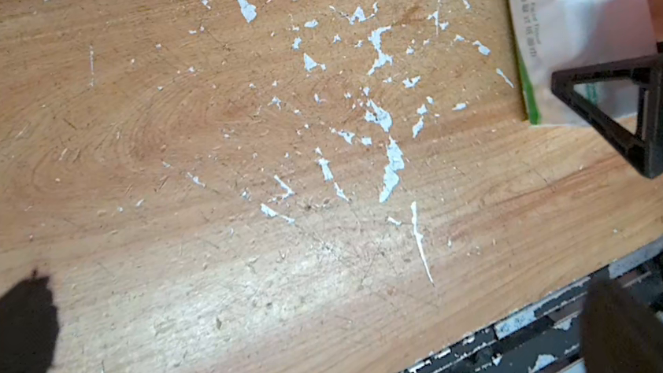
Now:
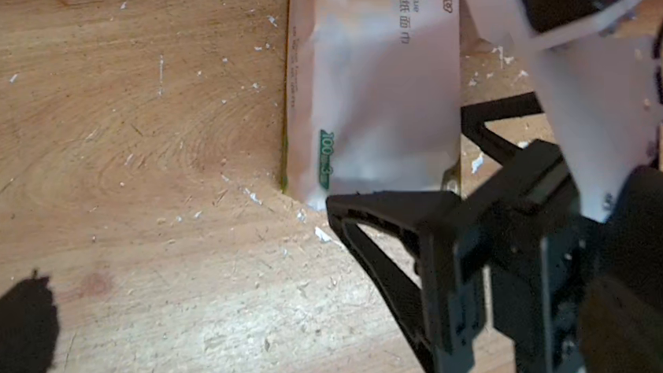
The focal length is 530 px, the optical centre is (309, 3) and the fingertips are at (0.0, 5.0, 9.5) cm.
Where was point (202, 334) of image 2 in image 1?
[152, 320]
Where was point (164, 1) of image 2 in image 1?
out of view
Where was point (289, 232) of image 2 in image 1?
[234, 211]
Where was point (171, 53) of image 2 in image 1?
[101, 43]
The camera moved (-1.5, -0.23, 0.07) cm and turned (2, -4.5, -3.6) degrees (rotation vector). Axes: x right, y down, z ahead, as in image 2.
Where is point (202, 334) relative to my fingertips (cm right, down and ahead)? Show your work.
In image 1: (152, 320)
Lens distortion: small
Without the rotation = (152, 320) rotated by (-2, 4.5, 3.6) degrees = (174, 329)
Shift in x = 174 - 202 = -28 px
Pixels from centre = 174 - 309 = -135 px
Depth = (focal length · move right - pixels from centre · move ahead) / shift = (530 · (-1.5) - (-135) · 0.07) / (-28) = (-795 - (-9.45)) / (-28) = -785.55 / (-28) = 28.1 cm
Right of the camera ≈ -5.7 cm
Down from the camera ≈ 16.5 cm
From the fingertips = (right, down, depth) - fingertips = (-5.7, 16.5, 28.1) - (0.0, 5.0, 9.5) = (-5.7, 11.5, 18.6) cm
Between the fingers? no
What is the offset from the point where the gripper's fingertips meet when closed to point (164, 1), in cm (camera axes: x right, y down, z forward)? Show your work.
In image 1: out of view, so can't triangulate
Depth by eye ≈ 30.5 cm
Right of the camera = (x - centre x) · depth / focal length = (164 - 309) · 30.5 / 530 = -8.3 cm
Down from the camera = (y - centre y) · depth / focal length = (1 - 3) · 30.5 / 530 = -0.1 cm
From the fingertips = (right, down, depth) - fingertips = (-8.3, -0.1, 30.5) - (0.0, 5.0, 9.5) = (-8.3, -5.1, 21.0) cm
Between the fingers? no
